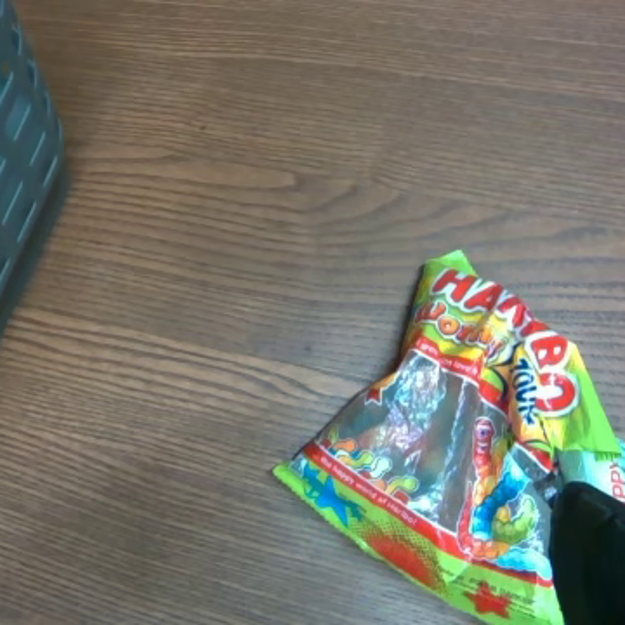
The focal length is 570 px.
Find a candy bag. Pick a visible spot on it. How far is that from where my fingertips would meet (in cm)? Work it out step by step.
Where the fingertips would meet: pixel (242, 514), depth ≈ 9.5 cm
Candy bag: pixel (424, 471), depth ≈ 26.7 cm
Forward = object depth − fingertip depth = 26.7 − 9.5 = 17.2 cm
Right of the fingertips ≈ 8.4 cm
Down from the fingertips ≈ 4.1 cm
Total distance = √(forward² + right² + down²) = √(17.2² + 8.4² + 4.1²) = 19.6 cm
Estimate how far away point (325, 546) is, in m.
0.29
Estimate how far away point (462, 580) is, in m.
0.25
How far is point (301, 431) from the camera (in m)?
0.31
